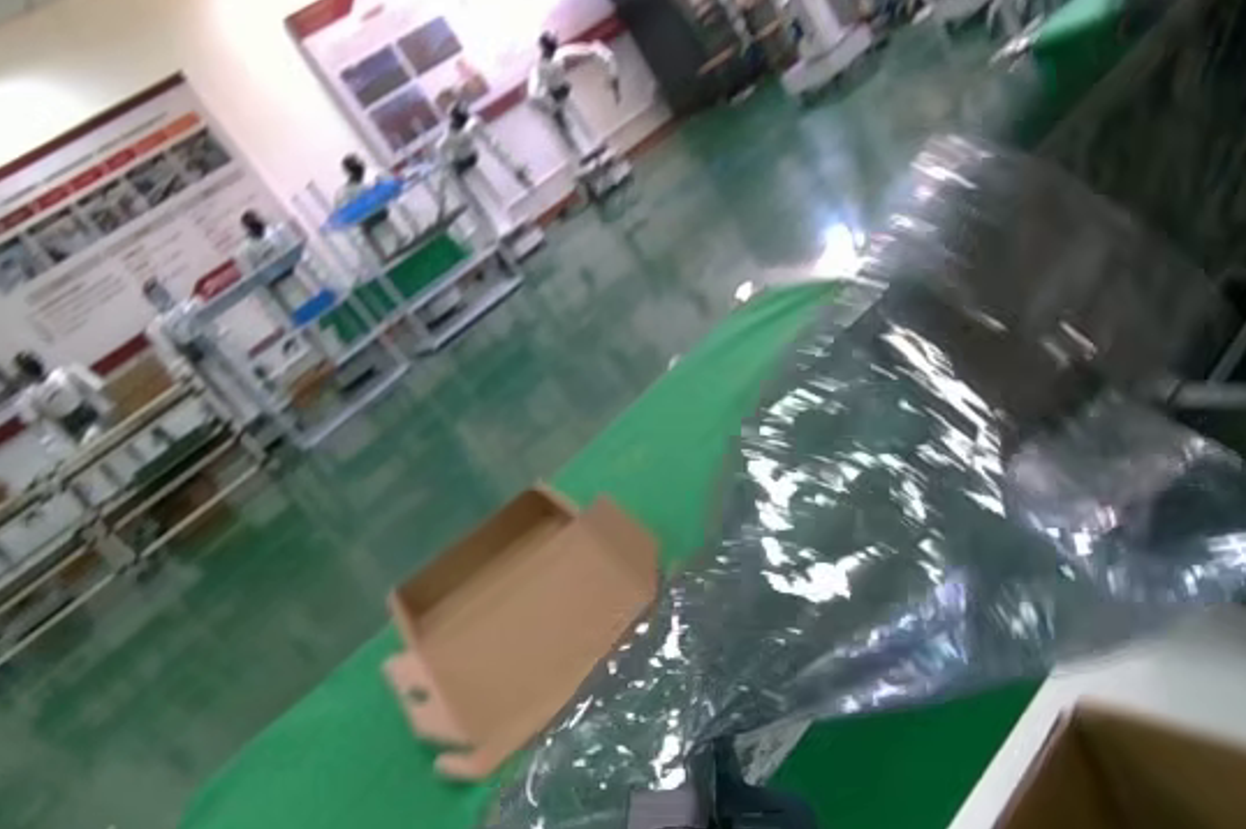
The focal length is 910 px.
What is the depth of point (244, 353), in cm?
643.6
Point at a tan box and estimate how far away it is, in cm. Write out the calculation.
Location: (517, 610)
Opposite edges: (406, 713), (632, 521)
Size in the image = sqrt((632 - 406)^2 + (713 - 521)^2) = 297 px
Actual size ≈ 29.5 cm
Distance from the camera = focal length * actual size / size in the image = 910 * 29.5 / 297 = 90.4 cm
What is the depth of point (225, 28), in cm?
720.6
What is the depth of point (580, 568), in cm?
99.9
